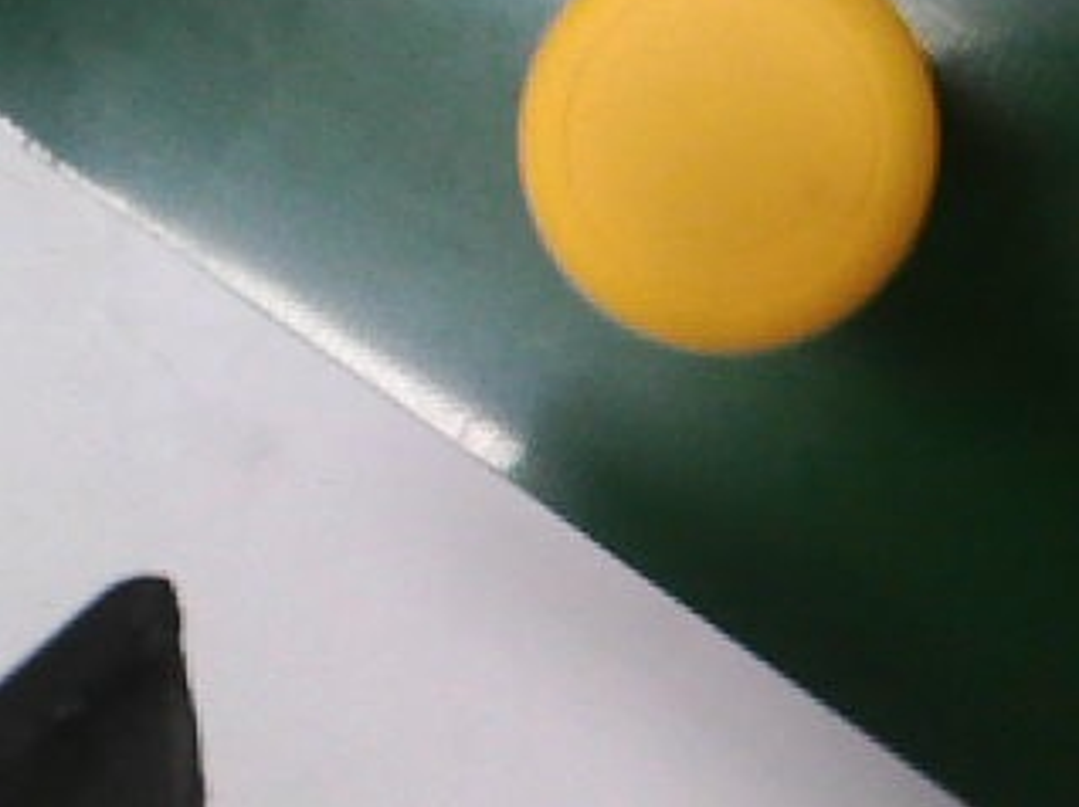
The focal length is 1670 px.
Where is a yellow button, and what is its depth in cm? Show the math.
Location: (727, 103)
Edges: (520, 140), (938, 140)
Size in pixels = 938 - 520 = 418 px
True size ≈ 3.8 cm
Distance = focal length × true size / size in pixels = 1670 × 3.8 / 418 = 15.2 cm
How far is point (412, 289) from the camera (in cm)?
23.1
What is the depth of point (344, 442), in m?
0.309
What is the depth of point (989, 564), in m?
0.222
